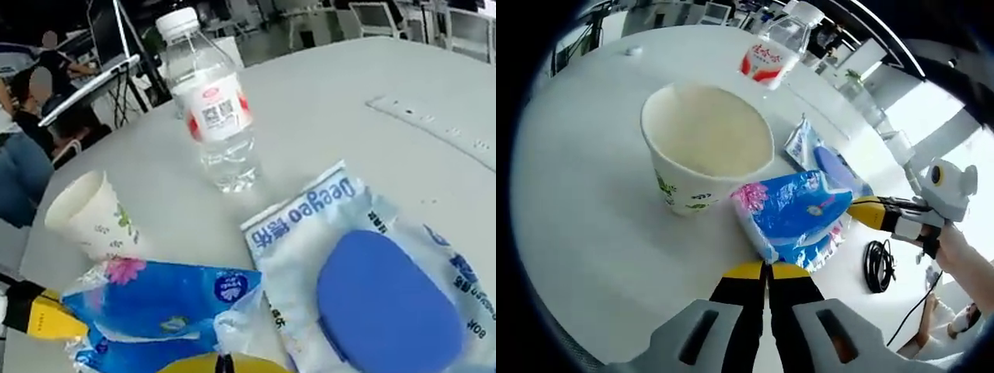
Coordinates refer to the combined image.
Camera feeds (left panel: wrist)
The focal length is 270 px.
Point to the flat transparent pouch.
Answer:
(388,312)

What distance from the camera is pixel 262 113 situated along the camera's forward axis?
0.405 meters

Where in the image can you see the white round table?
(452, 89)

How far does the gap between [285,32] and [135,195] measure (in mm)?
4853

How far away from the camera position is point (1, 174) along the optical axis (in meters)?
0.708

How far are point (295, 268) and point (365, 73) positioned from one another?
0.465 meters

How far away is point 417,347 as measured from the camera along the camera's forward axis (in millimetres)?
101

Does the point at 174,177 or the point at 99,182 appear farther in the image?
the point at 174,177

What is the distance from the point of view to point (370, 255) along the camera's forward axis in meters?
0.156

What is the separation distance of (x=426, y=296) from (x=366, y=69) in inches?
19.67

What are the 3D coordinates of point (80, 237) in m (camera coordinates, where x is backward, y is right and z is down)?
(-0.175, -0.128, 0.035)

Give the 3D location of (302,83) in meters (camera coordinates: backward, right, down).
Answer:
(-0.485, 0.106, -0.200)

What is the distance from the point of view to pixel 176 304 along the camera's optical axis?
0.153 metres

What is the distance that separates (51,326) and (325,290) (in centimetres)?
18.1

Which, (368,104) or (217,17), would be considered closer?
(368,104)

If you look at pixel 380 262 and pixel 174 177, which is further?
pixel 174 177

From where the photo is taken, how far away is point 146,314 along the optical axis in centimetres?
15.0

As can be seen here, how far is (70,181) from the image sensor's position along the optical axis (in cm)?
46.1

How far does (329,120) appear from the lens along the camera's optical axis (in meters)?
0.334
